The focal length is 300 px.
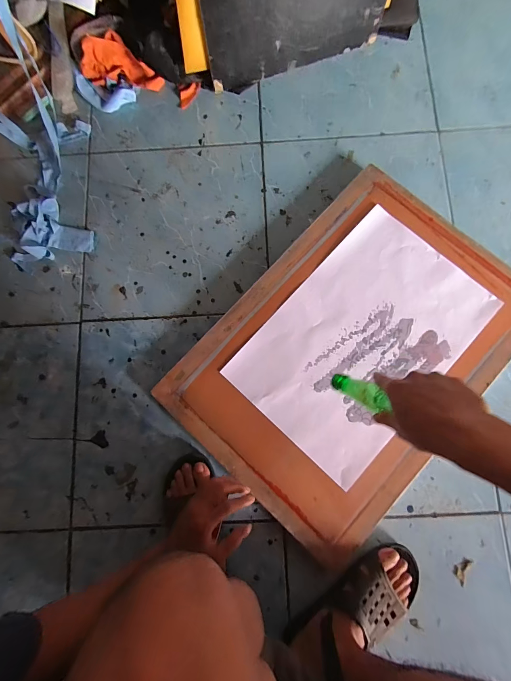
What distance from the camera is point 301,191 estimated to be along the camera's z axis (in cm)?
66.9

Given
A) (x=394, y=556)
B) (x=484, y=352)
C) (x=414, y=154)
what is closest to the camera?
(x=394, y=556)

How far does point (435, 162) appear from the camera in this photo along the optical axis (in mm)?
671

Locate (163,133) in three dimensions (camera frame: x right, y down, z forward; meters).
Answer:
(-0.214, -0.481, 0.698)

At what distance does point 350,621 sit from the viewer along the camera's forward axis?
47.2 centimetres

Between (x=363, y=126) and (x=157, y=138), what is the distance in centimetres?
47.7

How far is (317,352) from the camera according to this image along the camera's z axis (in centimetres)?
58.9

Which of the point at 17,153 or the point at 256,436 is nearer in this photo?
the point at 256,436

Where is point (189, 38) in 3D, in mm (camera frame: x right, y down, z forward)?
(-133, -608, 604)

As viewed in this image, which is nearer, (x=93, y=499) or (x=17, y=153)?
(x=93, y=499)

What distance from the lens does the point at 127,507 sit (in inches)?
22.60

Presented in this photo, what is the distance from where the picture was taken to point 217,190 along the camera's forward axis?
2.214 ft

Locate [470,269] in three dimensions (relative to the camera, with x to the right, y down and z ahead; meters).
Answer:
(0.434, -0.144, 0.607)

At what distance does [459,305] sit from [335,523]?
47.8cm

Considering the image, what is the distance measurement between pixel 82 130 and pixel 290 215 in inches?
20.94

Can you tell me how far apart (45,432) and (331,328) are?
2.001 ft

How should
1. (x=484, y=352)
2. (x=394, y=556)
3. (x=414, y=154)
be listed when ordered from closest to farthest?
(x=394, y=556)
(x=484, y=352)
(x=414, y=154)

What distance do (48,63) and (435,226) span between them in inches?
36.75

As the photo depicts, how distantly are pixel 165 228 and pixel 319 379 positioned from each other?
46.4 cm

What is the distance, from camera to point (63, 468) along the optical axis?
58.7cm

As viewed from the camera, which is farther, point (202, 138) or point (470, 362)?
point (202, 138)

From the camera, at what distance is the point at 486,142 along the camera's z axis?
680mm

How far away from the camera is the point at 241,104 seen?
704 mm
